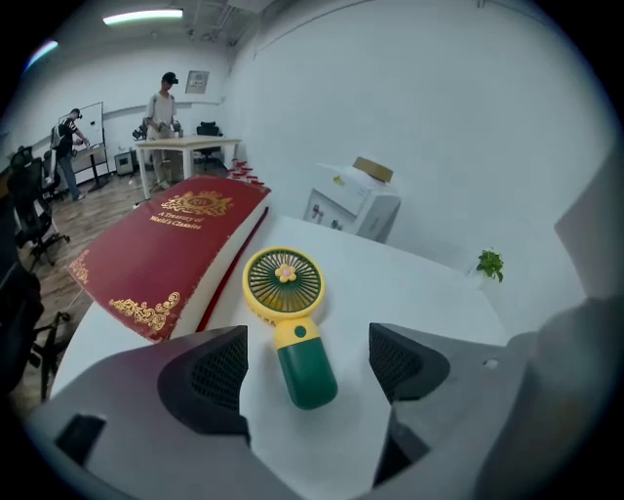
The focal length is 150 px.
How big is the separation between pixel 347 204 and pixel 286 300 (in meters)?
0.45

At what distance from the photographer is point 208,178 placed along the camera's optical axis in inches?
9.39

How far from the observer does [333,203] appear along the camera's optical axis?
1.771 ft

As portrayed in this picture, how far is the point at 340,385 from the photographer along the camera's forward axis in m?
0.11

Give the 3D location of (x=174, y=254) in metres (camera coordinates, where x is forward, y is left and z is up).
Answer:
(0.110, 0.129, -0.003)

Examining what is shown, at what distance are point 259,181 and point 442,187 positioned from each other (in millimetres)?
1694

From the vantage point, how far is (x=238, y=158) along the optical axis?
78.03 inches

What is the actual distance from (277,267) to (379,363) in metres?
0.12

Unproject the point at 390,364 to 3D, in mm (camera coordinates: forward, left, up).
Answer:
(60, -42, -60)

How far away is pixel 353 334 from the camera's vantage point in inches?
5.93

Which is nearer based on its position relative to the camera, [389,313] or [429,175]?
[389,313]

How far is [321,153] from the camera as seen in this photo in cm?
86.7

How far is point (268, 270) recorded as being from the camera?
0.471 ft

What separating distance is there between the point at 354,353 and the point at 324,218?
20.53 inches

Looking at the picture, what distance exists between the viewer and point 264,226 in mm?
262

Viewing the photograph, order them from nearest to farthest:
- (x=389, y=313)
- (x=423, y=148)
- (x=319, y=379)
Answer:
1. (x=319, y=379)
2. (x=389, y=313)
3. (x=423, y=148)

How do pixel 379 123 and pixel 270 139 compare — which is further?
pixel 270 139

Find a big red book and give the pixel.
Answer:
(166, 249)
